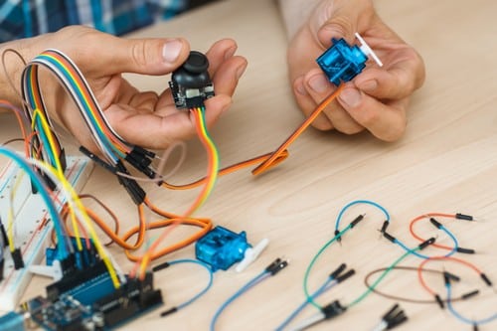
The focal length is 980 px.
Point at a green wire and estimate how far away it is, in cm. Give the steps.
Pixel: (313, 262)
Edges: (305, 296), (349, 224)
Apparent span = √((349 - 305)² + (296 - 224)²) = 84 px
Real span ≈ 4.1 cm
Depth = focal length × real span / apparent span = 980 × 4.1 / 84 = 47.8 cm
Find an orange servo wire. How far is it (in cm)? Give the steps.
Pixel: (265, 157)
Edges: (172, 189), (343, 85)
Apparent span = √((343 - 172)² + (189 - 85)²) = 200 px
Real span ≈ 11.3 cm
Depth = focal length × real span / apparent span = 980 × 11.3 / 200 = 55.4 cm
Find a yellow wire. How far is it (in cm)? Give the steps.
Pixel: (58, 168)
Edges: (37, 108), (82, 250)
Apparent span = √((82 - 37)² + (250 - 108)²) = 149 px
Real span ≈ 8.0 cm
Depth = focal length × real span / apparent span = 980 × 8.0 / 149 = 52.6 cm
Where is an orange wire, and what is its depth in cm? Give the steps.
Pixel: (231, 170)
Edges: (165, 187), (287, 152)
Apparent span = √((287 - 165)² + (187 - 152)²) = 127 px
Real span ≈ 7.2 cm
Depth = focal length × real span / apparent span = 980 × 7.2 / 127 = 55.6 cm
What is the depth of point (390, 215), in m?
0.52
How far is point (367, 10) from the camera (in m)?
0.64
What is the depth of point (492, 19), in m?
0.73
